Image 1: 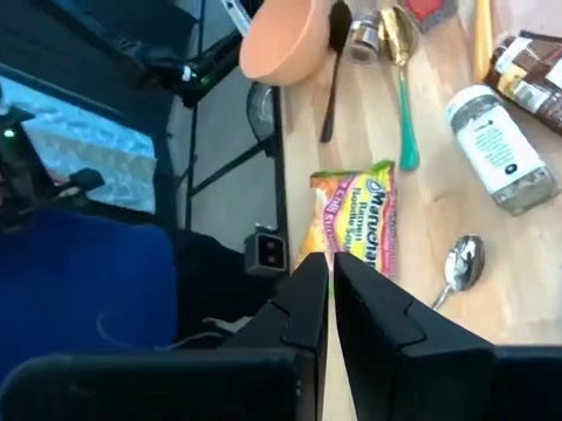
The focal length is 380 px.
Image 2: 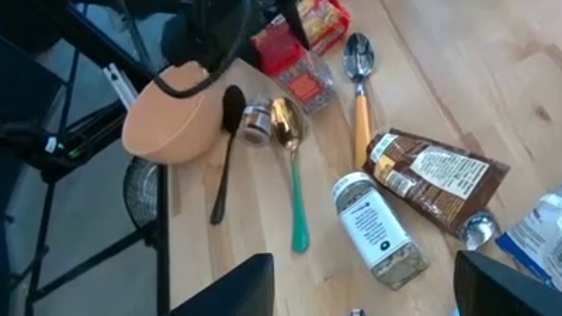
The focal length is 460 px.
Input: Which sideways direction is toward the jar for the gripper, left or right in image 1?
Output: right
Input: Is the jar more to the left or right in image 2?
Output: right
